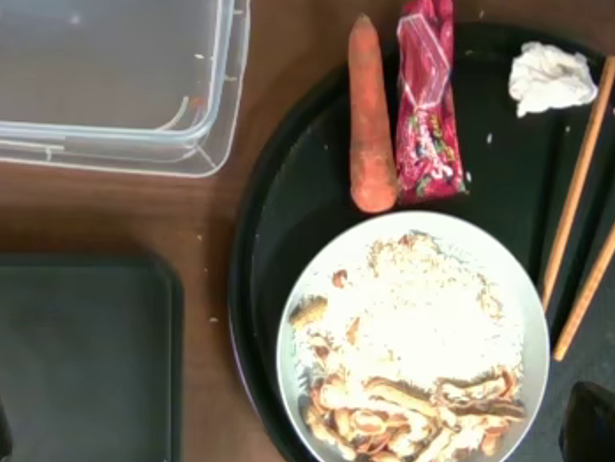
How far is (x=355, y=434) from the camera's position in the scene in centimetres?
38.6

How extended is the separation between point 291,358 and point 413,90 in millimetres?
197

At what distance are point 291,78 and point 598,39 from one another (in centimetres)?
24.2

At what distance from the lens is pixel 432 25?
0.37 metres

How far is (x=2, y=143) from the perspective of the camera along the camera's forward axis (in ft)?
1.19

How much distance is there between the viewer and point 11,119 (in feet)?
1.19

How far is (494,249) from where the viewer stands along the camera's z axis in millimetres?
396

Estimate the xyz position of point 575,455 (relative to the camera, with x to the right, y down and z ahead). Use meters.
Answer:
(0.044, 0.037, 0.095)

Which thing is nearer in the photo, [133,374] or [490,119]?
[133,374]

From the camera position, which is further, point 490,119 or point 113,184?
point 490,119

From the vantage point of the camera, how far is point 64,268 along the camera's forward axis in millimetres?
365

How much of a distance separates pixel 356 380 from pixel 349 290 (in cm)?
6.0

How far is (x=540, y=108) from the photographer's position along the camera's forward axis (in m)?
0.41

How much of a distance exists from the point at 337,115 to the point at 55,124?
0.19 m

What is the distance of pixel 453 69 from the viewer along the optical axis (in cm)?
41.6

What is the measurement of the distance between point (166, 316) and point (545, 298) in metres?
0.27

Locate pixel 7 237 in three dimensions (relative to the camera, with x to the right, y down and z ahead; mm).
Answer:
(-194, 4, 363)

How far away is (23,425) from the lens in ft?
1.18

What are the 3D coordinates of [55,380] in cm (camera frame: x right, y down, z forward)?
(-16.2, 9.5, 36.3)

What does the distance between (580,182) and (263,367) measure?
0.27 m
